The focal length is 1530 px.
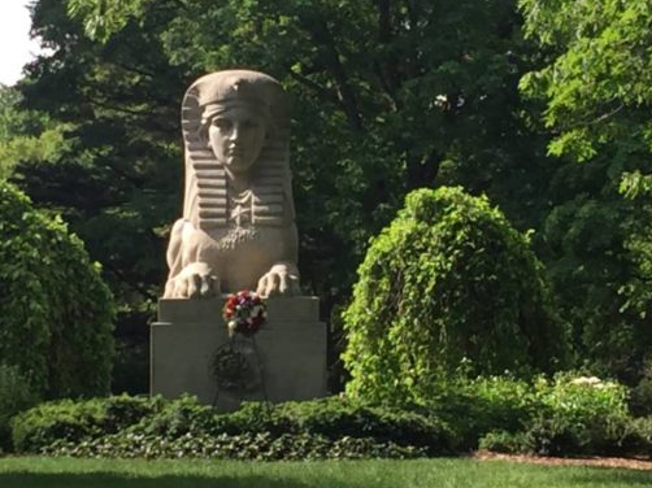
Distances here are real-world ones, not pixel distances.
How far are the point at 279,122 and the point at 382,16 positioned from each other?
1242 cm

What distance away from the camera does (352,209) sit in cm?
2855

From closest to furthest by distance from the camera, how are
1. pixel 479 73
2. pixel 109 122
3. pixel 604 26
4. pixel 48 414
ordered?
pixel 604 26 < pixel 48 414 < pixel 479 73 < pixel 109 122

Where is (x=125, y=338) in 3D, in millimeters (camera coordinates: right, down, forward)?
(-4504, 2114, 34398)

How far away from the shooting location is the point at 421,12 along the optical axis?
30.1m

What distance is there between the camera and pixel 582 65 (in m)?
13.7

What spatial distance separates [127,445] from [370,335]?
4382mm

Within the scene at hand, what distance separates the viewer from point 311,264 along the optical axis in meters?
32.1

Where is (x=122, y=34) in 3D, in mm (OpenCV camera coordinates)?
(-4449, -4591, 33297)

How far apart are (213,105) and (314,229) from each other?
40.3 ft

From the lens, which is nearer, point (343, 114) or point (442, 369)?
point (442, 369)

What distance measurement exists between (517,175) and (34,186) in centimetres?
1170

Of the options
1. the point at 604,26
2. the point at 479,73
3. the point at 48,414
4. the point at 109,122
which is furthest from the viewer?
the point at 109,122

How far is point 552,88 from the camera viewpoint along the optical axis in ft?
47.7

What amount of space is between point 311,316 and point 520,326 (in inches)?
113

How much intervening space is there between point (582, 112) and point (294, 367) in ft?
15.1

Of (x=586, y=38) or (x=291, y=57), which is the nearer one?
(x=586, y=38)

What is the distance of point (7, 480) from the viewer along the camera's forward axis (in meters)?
12.4

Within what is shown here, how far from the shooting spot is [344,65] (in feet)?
103

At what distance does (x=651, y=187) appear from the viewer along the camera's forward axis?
48.1ft

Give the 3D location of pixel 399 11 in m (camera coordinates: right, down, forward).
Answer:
(1.47, -4.66, 30.56)

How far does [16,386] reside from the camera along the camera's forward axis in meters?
18.2

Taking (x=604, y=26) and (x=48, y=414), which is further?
(x=48, y=414)
